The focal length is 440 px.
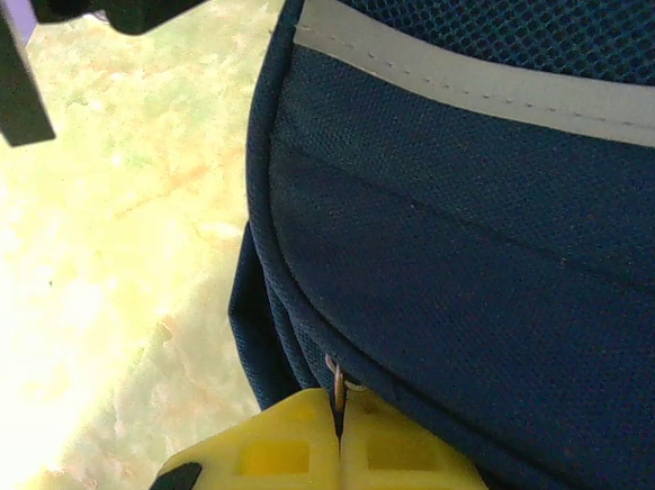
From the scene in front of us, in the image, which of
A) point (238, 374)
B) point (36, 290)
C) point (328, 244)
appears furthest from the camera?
point (36, 290)

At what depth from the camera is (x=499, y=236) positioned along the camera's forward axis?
0.241 feet

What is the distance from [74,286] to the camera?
275 millimetres

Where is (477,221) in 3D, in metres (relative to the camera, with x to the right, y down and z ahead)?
(0.026, -0.004, 0.075)

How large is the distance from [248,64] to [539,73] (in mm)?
205

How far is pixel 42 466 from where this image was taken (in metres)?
0.255

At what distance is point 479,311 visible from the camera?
7.3cm

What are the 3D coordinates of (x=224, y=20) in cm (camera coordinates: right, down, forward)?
(-6.2, -13.5, 26.1)

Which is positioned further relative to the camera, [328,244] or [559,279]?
[328,244]

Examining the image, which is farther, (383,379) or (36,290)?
(36,290)

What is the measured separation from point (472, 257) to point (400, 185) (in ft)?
0.061

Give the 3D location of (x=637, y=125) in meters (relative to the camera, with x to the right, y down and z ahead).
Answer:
(0.046, -0.018, 0.064)

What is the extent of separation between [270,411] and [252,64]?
211 mm

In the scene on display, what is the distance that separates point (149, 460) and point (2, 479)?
124 mm

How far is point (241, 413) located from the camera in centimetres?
20.1

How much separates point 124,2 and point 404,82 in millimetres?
49

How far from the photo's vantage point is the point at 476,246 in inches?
2.95

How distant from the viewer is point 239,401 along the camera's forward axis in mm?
203

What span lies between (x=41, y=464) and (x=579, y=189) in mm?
311

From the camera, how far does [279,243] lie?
94mm

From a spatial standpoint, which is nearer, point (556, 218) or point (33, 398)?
point (556, 218)

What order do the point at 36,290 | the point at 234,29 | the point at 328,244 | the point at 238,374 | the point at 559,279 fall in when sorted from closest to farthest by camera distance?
1. the point at 559,279
2. the point at 328,244
3. the point at 238,374
4. the point at 234,29
5. the point at 36,290

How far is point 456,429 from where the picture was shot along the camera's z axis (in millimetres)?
68
